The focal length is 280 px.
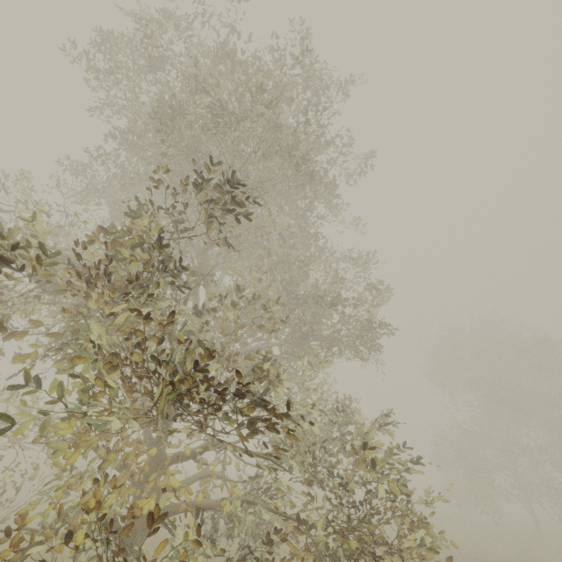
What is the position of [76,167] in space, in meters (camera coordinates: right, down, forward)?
(-6.32, -3.52, 8.70)

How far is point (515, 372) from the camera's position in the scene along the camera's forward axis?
2291 centimetres

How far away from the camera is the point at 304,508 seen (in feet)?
15.1

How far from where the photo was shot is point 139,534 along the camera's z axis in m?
5.31

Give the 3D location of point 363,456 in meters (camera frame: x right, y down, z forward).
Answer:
(1.13, 2.38, 3.81)

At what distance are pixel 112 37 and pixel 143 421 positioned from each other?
953cm

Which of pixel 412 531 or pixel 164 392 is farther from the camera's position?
pixel 412 531

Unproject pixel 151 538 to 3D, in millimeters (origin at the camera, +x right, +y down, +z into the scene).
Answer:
(-5060, 10068, 10977)

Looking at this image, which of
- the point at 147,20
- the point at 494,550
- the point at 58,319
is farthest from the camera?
the point at 494,550

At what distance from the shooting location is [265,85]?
219 inches

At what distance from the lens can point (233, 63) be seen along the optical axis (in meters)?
7.29

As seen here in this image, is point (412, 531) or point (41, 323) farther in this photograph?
point (412, 531)

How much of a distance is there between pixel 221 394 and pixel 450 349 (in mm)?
32056

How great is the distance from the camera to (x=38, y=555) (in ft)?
27.0

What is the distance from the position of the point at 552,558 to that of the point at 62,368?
2720cm

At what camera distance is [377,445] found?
571 centimetres

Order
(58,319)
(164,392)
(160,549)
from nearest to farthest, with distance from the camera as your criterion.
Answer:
(164,392) → (160,549) → (58,319)

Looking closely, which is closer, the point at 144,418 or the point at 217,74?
the point at 144,418

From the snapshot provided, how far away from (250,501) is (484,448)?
1136 inches

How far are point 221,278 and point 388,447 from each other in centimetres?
637

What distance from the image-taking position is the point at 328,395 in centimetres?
1022

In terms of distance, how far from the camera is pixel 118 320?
89.0 inches
